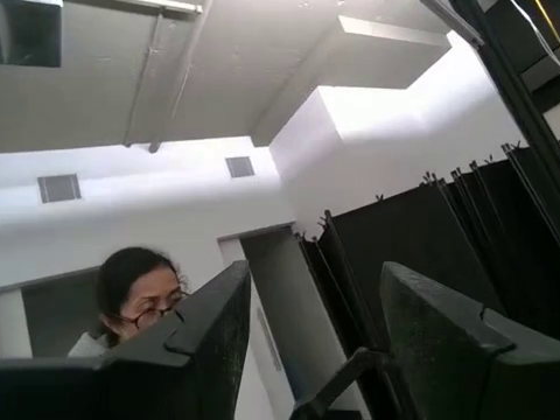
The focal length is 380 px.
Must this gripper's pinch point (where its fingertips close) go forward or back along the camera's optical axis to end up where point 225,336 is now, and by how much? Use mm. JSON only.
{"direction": "back", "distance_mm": 33}

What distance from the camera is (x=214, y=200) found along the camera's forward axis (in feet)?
11.674

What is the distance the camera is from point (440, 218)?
2.559m

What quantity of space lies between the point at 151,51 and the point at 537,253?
9.165ft

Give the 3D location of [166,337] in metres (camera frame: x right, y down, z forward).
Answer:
(-0.019, 0.022, 0.064)

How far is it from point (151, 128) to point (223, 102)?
0.673 metres

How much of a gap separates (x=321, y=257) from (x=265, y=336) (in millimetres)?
1059

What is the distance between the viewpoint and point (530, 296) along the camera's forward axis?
2.324 m

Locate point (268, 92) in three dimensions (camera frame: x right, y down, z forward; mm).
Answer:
(-96, -1018, 3280)

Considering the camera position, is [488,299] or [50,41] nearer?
[50,41]

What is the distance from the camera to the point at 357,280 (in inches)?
96.35

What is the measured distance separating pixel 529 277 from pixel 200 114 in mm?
2772

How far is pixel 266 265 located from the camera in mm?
3796

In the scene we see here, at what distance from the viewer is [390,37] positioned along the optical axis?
9.437ft

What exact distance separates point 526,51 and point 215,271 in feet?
10.360

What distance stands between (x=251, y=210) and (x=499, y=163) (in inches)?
83.31

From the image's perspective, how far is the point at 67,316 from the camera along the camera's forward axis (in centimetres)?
298.6

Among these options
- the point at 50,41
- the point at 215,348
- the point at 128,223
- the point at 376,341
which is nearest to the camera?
the point at 215,348

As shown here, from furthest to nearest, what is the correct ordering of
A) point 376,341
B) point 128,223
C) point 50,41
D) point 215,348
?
1. point 128,223
2. point 376,341
3. point 50,41
4. point 215,348

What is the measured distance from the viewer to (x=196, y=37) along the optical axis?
8.016 feet

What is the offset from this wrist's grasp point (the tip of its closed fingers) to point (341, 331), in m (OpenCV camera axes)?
(0.453, 0.908, 2.751)

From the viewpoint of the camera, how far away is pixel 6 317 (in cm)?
282.2

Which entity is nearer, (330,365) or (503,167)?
(503,167)

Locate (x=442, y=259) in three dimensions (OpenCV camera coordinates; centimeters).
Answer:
(107.4, 32.7, 246.9)

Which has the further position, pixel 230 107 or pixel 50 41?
pixel 230 107

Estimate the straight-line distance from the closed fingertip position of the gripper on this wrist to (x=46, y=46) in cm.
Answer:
195.4

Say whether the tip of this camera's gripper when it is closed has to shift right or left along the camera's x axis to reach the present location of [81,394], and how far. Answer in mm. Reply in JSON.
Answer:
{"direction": "left", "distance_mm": 31}
